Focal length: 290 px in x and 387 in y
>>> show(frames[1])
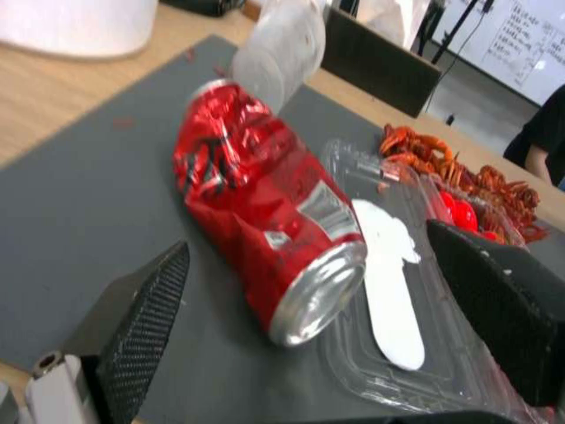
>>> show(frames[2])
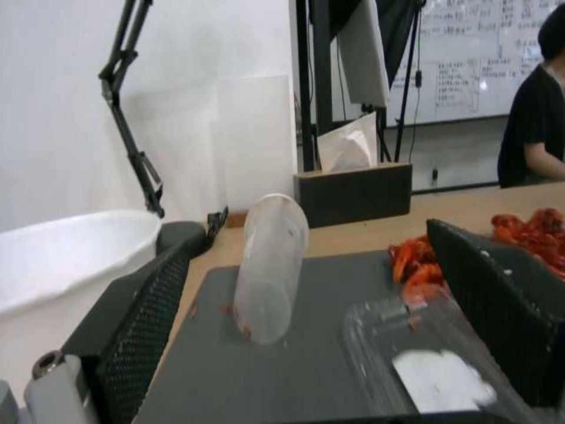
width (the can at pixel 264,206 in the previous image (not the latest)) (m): 0.071
